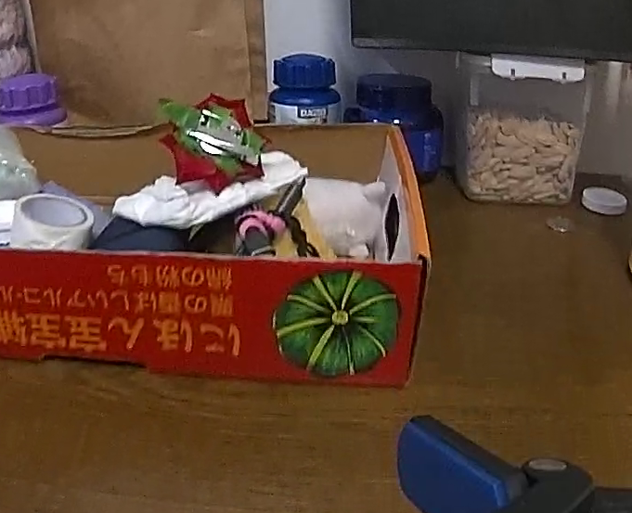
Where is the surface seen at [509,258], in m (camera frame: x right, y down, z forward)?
(0.136, 0.001, 0.468)

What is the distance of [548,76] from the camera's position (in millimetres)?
495

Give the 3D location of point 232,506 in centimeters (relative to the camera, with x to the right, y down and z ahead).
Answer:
(-3.1, 10.0, 26.3)

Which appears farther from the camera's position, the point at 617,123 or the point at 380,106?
the point at 617,123

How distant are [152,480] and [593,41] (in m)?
0.43

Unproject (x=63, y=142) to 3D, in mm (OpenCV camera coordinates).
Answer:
(-199, -92, 519)

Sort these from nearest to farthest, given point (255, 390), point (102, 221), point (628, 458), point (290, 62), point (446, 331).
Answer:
point (628, 458) < point (255, 390) < point (446, 331) < point (102, 221) < point (290, 62)

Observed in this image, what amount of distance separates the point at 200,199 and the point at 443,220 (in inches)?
8.63

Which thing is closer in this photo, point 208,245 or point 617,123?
point 208,245

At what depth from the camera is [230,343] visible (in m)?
0.33

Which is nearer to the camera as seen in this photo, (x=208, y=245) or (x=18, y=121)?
(x=208, y=245)

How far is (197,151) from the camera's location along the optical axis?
1.233 ft

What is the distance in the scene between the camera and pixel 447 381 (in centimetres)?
34.2

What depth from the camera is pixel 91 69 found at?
562 millimetres

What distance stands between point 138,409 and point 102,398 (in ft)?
0.07

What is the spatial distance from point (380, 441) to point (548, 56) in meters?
0.33

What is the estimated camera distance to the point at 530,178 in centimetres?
54.7

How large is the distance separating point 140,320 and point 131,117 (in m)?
0.30

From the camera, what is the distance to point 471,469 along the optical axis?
0.11 meters

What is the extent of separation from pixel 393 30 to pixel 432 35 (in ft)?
0.10

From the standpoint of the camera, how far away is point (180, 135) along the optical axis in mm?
378

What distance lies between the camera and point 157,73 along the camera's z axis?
54.9 cm

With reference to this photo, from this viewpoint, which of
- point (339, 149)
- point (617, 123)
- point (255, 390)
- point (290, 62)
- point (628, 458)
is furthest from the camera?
point (617, 123)
